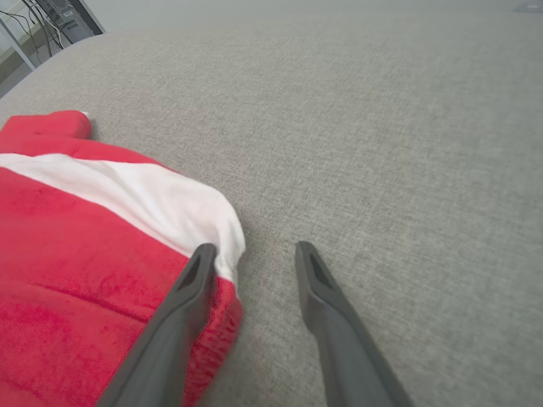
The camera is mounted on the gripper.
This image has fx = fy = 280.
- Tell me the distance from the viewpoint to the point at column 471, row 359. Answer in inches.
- Approx. 3.2 inches.
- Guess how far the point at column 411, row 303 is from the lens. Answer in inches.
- Approx. 3.7 inches.
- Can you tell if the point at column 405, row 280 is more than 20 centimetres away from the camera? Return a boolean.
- False
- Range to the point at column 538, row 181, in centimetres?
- Approx. 10.7 centimetres.
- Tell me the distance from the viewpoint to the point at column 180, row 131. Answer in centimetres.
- Approx. 18.3 centimetres.
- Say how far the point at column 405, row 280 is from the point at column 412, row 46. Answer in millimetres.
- Approx. 150 millimetres.
